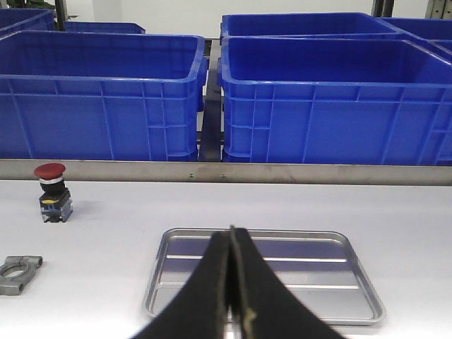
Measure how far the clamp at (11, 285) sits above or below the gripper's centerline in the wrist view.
Around 6.8 inches down, I think.
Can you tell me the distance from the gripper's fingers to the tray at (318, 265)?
My estimate: 12.7 inches.
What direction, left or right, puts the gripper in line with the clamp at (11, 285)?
Left.
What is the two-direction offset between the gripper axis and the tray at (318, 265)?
Shift 4.1 inches right and 7.3 inches down.
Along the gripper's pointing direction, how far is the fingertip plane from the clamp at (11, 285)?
Close to 7.5 inches.
